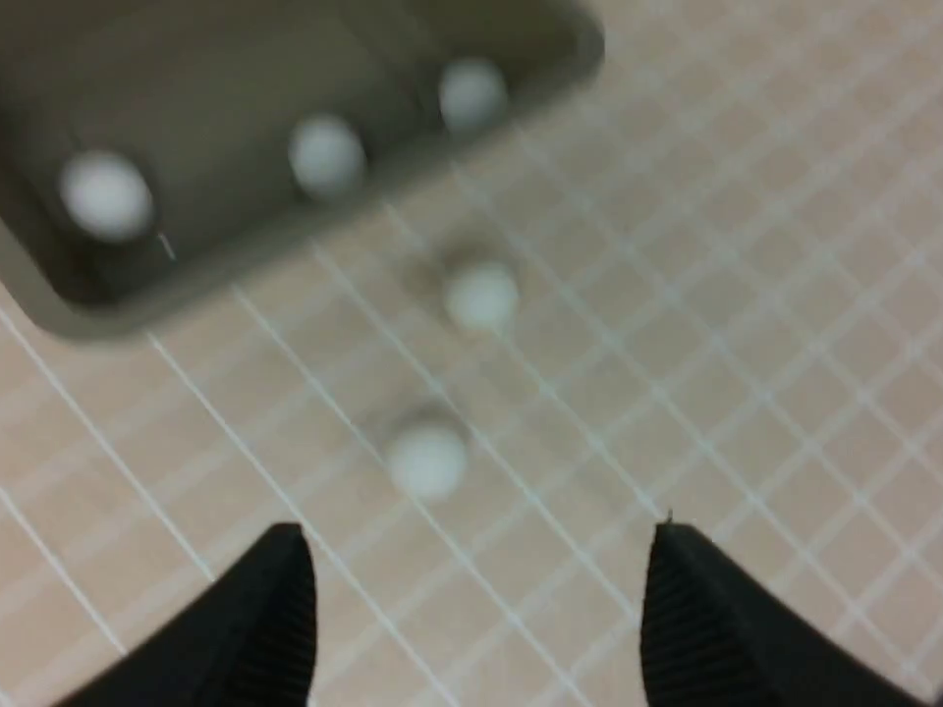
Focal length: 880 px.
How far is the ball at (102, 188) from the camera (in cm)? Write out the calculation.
True size ~ 4.9 cm
Edge pixels: (83, 152), (129, 239)
Size in pixels = sqrt((129 - 83)**2 + (239 - 152)**2) = 98 px
Depth = focal length * true size / size in pixels = 880 * 4.9 / 98 = 44.0 cm
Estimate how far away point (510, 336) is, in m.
0.456
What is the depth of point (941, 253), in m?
0.528
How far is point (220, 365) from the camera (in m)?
0.421
